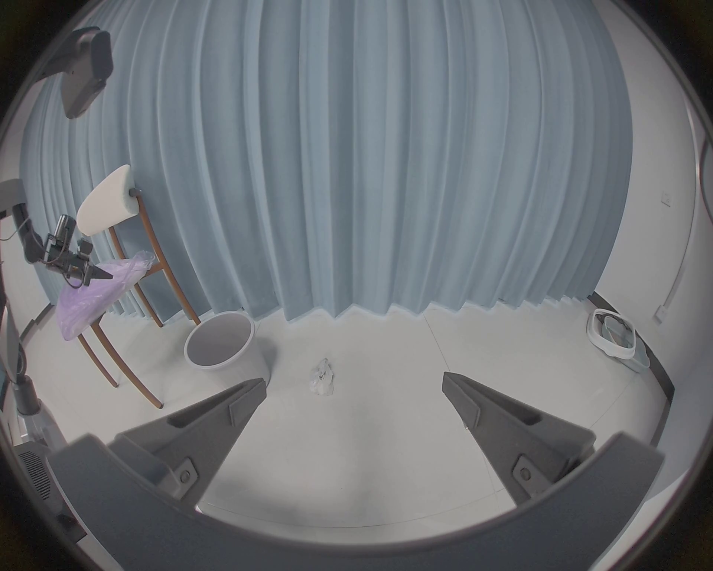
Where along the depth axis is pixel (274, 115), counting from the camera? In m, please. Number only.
0.433
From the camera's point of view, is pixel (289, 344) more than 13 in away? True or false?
true
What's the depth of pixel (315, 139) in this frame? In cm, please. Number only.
50.6
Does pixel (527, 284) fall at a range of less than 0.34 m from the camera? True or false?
false
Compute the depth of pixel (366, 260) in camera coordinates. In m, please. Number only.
0.760
